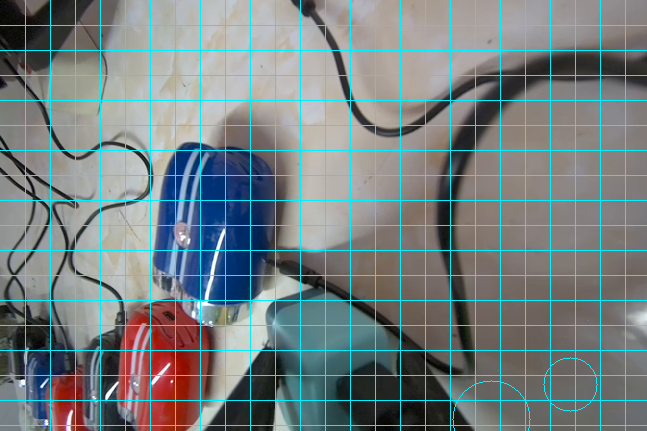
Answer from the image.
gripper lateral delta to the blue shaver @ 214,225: Left: 0.048 m
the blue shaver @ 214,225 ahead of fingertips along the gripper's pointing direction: 0.030 m
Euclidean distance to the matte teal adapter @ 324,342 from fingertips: 0.021 m
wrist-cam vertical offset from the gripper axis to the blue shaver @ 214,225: Up: 0.034 m
